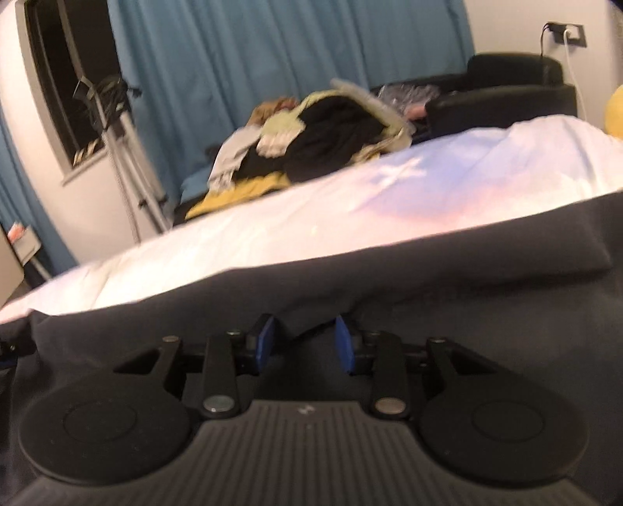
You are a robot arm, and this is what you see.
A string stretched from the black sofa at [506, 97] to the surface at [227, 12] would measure 112.4 centimetres.
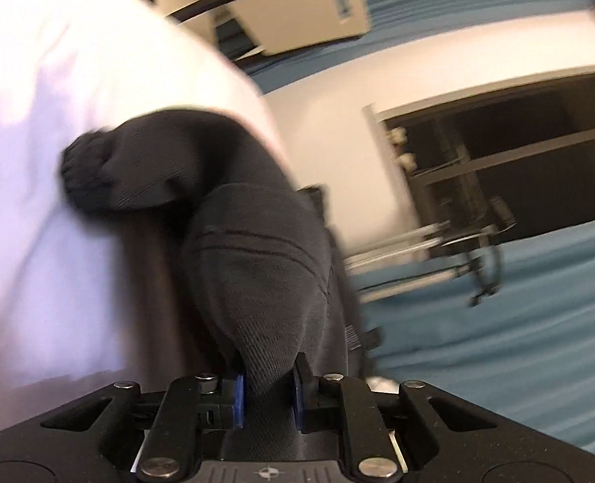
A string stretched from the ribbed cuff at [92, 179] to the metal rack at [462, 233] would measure 111.7 centimetres.
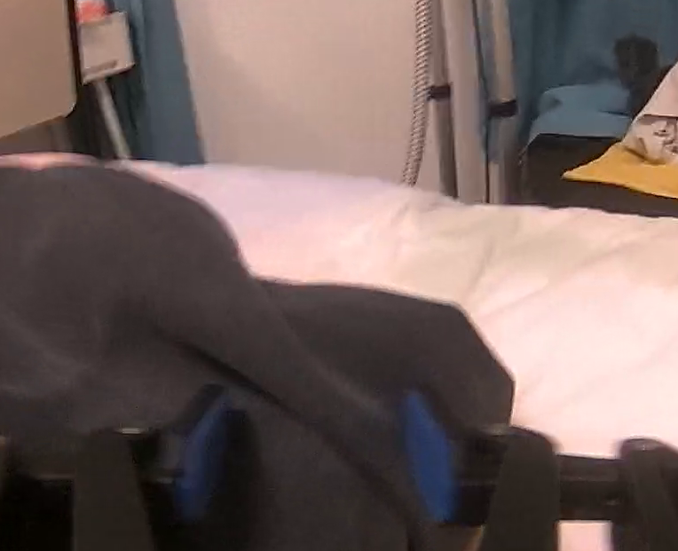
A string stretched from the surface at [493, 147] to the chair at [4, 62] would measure 89.5 centimetres.
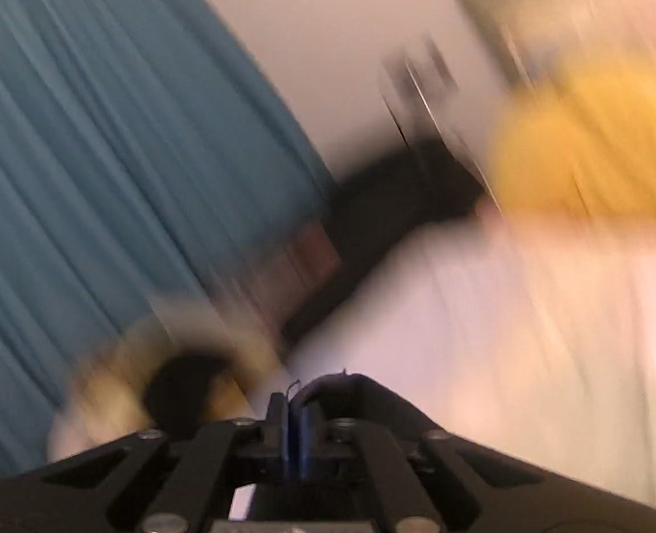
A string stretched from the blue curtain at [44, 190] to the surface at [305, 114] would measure 96.0 centimetres.
